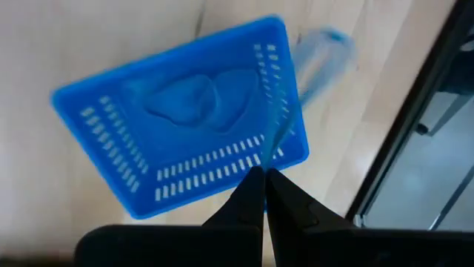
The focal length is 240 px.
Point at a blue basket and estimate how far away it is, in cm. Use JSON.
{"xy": [167, 163], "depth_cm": 23.1}
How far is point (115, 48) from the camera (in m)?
0.187
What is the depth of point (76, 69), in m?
0.185
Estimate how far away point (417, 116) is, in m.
0.281
